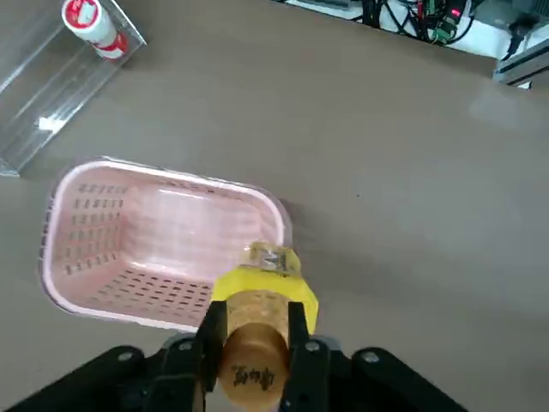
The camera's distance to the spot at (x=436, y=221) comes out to 24 inches.
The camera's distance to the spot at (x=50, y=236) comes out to 16 inches.
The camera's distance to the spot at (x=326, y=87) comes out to 23 inches.
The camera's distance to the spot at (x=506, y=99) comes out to 24 inches.
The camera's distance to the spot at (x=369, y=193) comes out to 24 inches.
